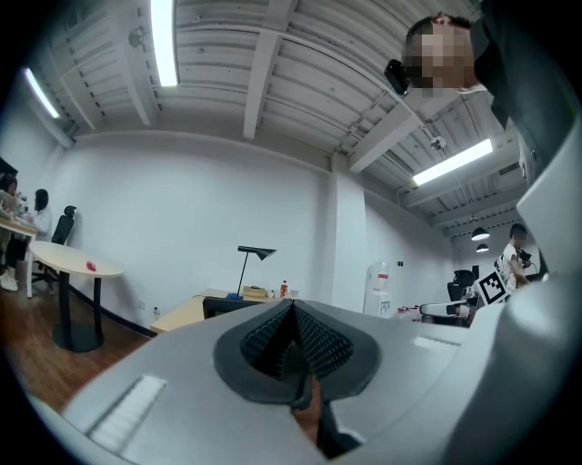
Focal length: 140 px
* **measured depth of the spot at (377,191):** 242 cm
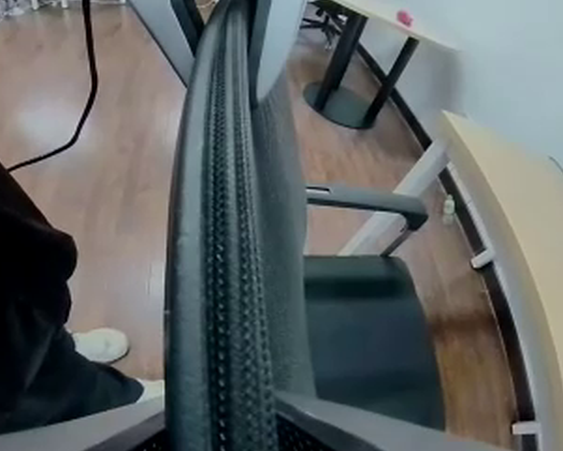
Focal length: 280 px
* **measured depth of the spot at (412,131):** 223 cm
